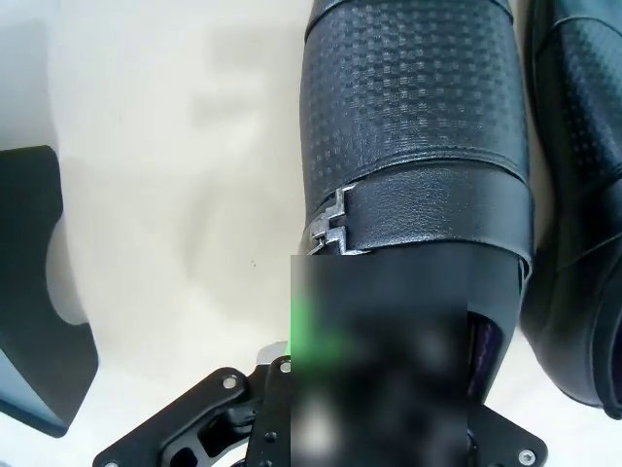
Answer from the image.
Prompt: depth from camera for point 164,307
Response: 20.5 centimeters

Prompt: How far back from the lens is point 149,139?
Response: 16.7 centimeters

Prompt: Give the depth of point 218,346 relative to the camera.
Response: 21.5 centimeters

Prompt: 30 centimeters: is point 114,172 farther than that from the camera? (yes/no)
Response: No

